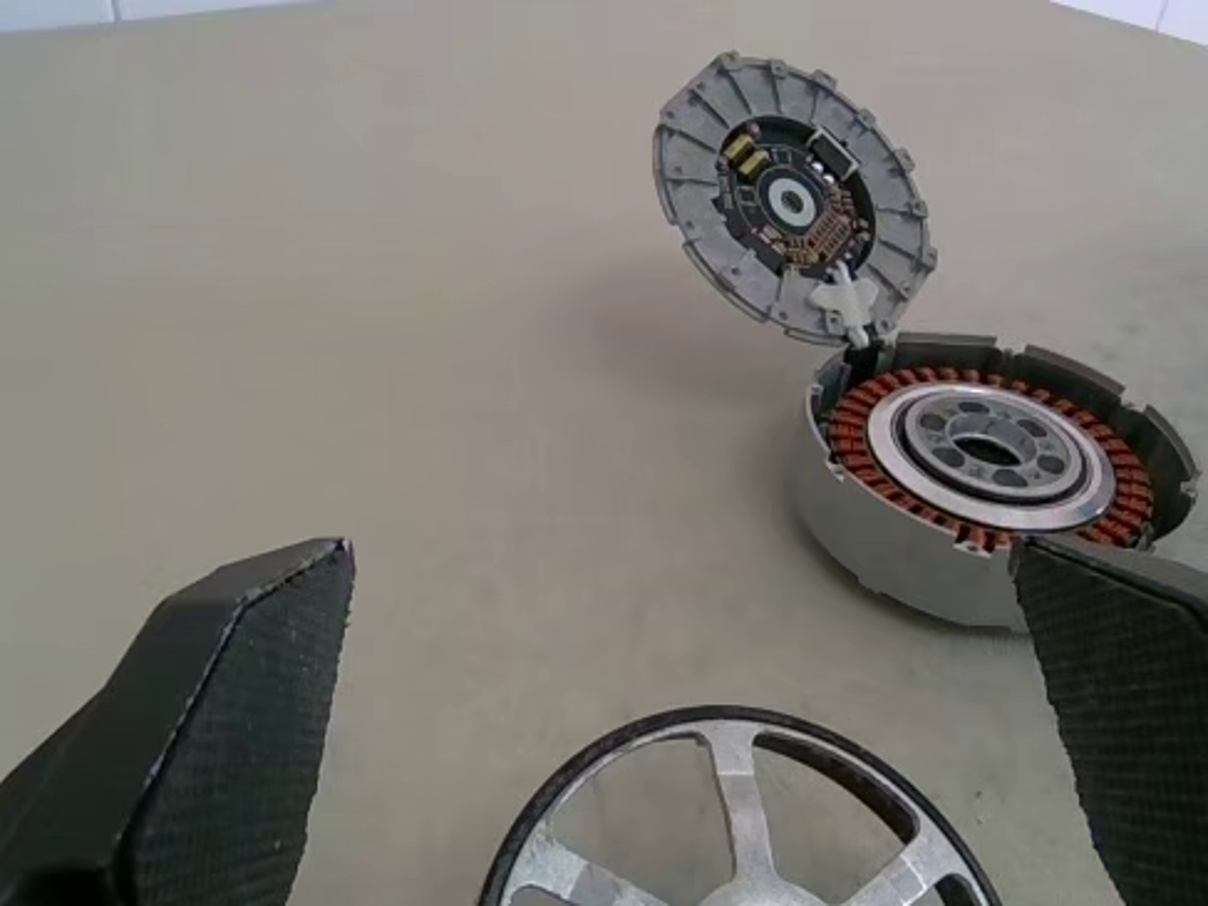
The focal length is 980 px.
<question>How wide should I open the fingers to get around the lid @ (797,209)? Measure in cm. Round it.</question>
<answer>8 cm</answer>
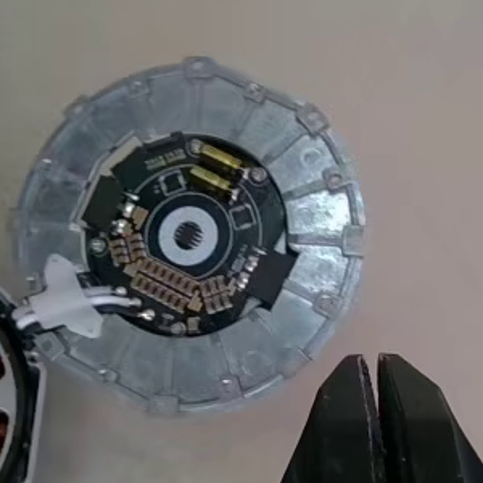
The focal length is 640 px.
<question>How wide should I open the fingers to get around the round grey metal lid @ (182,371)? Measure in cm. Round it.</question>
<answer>8 cm</answer>
